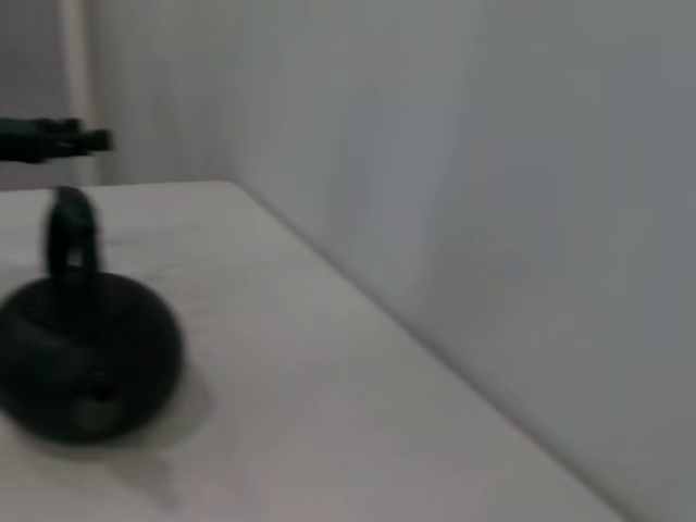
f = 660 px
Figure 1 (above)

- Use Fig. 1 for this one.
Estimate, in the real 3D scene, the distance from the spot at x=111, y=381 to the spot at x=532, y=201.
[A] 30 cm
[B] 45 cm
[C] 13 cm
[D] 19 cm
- A
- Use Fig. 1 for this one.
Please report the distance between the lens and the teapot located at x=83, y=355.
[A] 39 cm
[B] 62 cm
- A
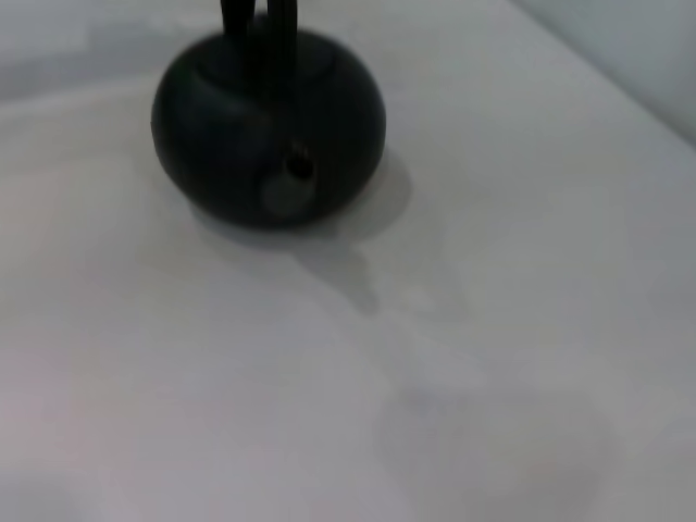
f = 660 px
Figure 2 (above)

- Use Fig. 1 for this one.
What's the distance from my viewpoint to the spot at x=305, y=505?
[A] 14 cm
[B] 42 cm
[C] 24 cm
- B
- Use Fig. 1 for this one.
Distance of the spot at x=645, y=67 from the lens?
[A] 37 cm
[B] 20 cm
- A
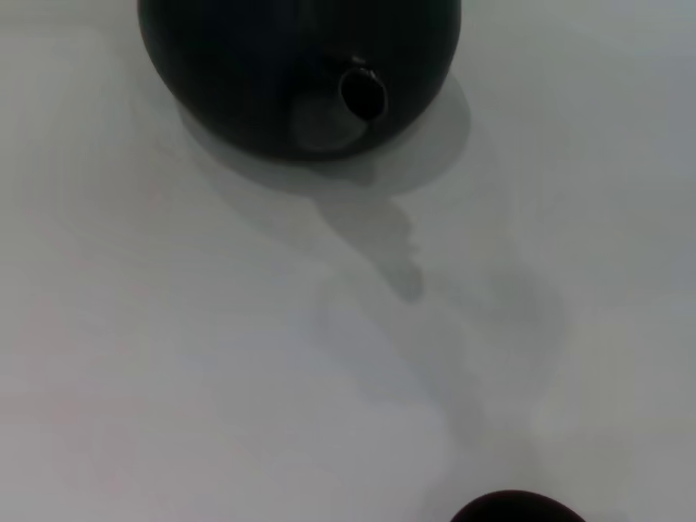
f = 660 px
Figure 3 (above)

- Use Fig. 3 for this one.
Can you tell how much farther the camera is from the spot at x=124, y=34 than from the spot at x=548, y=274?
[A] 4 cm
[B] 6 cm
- A
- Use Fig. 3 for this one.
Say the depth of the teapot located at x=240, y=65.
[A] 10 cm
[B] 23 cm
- B
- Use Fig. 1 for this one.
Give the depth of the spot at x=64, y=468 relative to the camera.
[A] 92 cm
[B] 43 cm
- B
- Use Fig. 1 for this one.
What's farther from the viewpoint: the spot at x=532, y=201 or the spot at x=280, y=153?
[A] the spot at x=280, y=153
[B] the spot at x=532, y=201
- A
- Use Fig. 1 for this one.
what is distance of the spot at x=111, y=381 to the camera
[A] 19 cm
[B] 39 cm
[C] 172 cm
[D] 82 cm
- B
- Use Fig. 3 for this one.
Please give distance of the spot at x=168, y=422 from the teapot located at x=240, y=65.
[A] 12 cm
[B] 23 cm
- A
